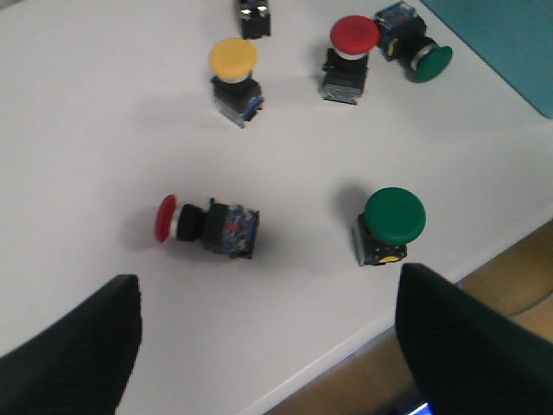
From the camera's view, can you rule out the green-capped button at pixel [394, 212] being to the left of the yellow button at pixel [233, 58]? -> yes
Which is nearer the left edge of the frame, the yellow button at pixel [233, 58] or the red cap at pixel [354, 35]? -> the yellow button
